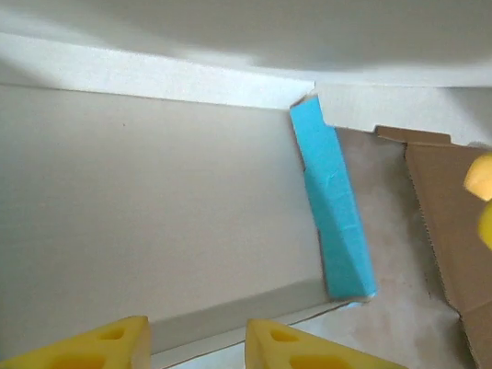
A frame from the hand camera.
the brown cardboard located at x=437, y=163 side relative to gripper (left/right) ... Right.
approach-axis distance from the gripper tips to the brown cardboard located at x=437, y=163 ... 10 in.
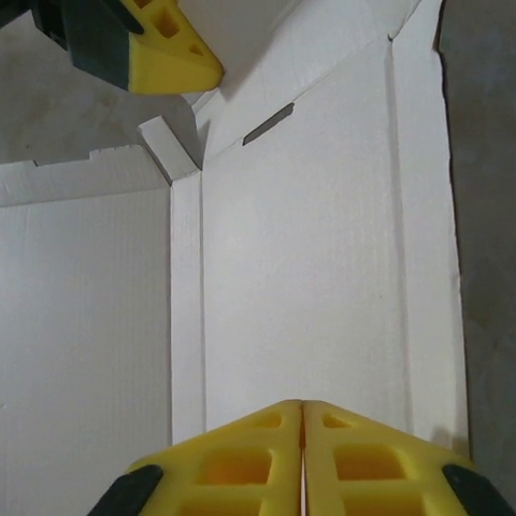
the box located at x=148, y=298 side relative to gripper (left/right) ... Left.
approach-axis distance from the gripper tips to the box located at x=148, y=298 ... 7 in.
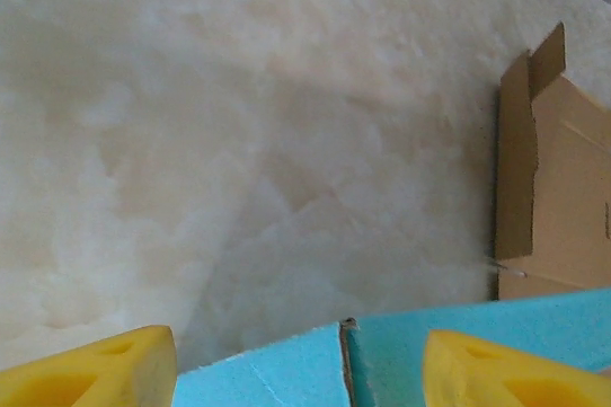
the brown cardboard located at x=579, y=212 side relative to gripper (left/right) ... Right.
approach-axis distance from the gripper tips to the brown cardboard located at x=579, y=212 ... 12 in.
